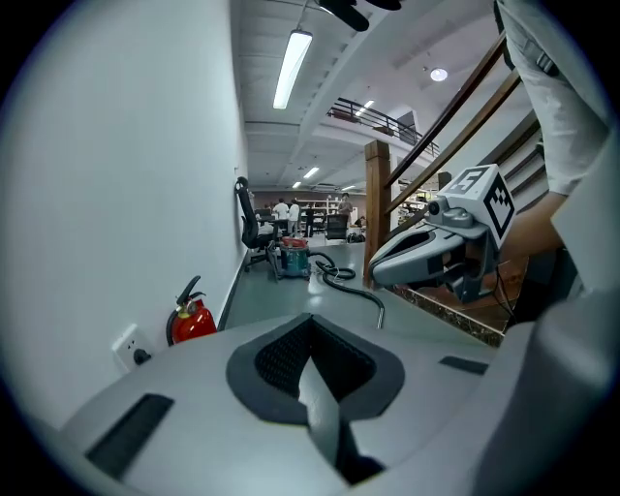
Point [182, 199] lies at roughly 45 cm from the camera.
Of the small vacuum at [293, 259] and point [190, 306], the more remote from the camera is the small vacuum at [293, 259].
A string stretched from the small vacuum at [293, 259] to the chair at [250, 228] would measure 62 cm.
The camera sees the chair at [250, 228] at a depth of 162 cm.
